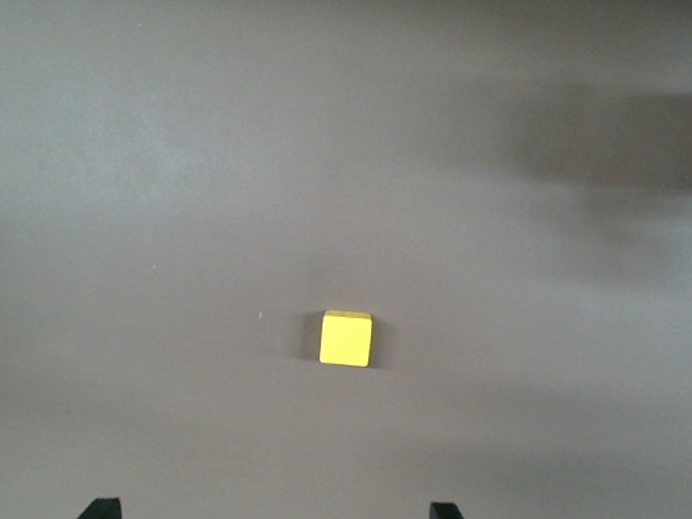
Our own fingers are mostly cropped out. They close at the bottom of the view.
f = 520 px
left or right for the yellow block
A: right
B: left
-> A
How far does the TCP still need to travel forward to reach the level of the yellow block?
A: 19 centimetres
B: 10 centimetres
C: 71 centimetres
D: 37 centimetres
-> D
